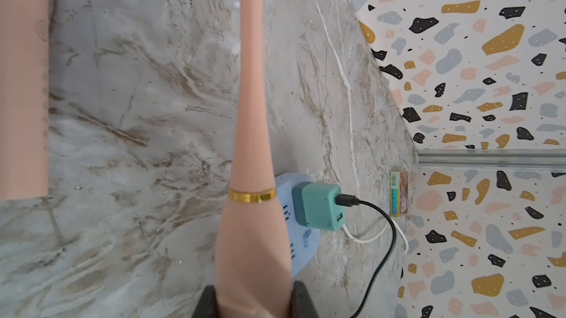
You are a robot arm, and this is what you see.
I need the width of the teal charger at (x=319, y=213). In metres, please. Something like 0.048 metres.
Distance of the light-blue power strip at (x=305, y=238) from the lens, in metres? 0.316 metres.
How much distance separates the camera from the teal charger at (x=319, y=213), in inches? 11.0 inches.
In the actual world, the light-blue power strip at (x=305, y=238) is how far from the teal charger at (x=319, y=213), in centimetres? Looks like 5.2 centimetres.
